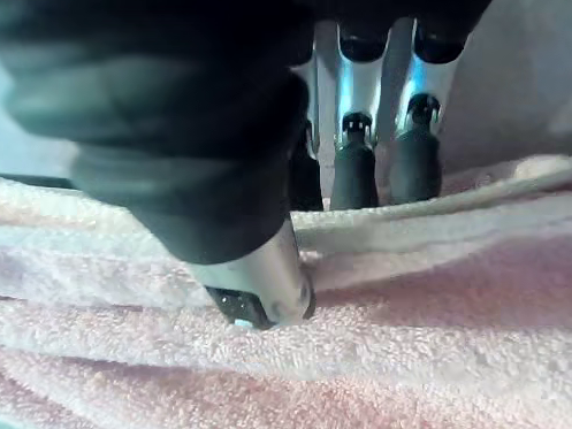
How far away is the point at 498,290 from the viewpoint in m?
0.11

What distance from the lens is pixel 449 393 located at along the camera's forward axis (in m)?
0.12

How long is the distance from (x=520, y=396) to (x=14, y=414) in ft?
0.62

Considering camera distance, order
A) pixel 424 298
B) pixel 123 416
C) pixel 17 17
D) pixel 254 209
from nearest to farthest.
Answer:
pixel 17 17, pixel 254 209, pixel 424 298, pixel 123 416

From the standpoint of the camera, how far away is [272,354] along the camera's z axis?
0.12 meters

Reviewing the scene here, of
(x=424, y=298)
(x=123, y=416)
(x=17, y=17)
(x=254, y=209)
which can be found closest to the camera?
(x=17, y=17)

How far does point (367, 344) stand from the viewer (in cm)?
11.5

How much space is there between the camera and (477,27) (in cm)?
7.8

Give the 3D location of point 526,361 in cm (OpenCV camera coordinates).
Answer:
(7.8, 4.8, 10.8)

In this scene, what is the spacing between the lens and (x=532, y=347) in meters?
0.11

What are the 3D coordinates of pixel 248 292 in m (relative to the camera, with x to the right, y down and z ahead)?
(-0.008, 0.018, 0.079)

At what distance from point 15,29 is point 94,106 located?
11 mm

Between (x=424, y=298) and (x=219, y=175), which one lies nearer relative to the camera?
(x=219, y=175)

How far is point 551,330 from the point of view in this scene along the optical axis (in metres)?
0.11

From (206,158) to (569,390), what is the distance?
0.14m

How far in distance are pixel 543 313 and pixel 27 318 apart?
0.611 feet

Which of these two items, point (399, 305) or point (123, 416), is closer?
point (399, 305)

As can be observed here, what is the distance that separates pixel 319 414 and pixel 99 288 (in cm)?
9.1

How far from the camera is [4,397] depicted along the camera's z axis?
5.74 inches

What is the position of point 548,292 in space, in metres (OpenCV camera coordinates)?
(0.084, 0.025, 0.107)

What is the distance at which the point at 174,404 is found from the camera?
0.13 metres
